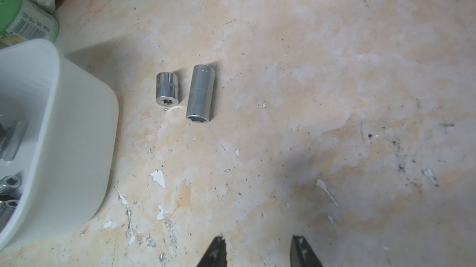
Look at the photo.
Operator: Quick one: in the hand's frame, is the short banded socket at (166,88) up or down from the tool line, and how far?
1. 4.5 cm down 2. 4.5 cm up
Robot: 2.
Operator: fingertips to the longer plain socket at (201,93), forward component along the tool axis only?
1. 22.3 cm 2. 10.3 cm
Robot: 2.
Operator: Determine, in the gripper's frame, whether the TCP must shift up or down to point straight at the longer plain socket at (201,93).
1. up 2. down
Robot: 1.
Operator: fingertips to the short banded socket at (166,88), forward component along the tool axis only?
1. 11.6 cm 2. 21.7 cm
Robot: 1.
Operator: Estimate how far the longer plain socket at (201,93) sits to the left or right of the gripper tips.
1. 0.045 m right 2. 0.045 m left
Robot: 2.
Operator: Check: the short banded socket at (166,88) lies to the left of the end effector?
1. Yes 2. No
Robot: 1.
